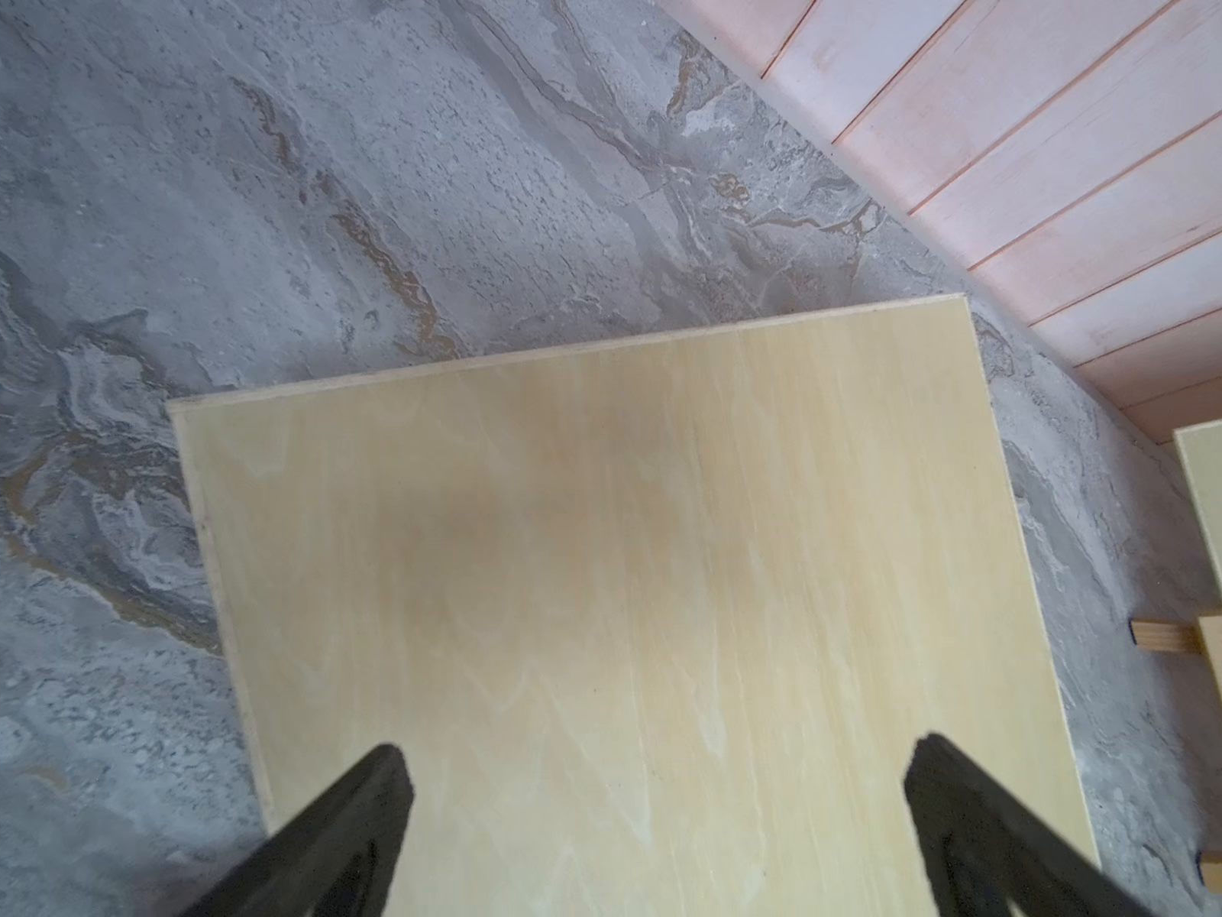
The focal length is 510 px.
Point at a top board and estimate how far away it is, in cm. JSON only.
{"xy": [650, 575], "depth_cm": 17.6}
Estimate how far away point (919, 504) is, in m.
0.211
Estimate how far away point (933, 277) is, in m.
0.334
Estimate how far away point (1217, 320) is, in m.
0.362
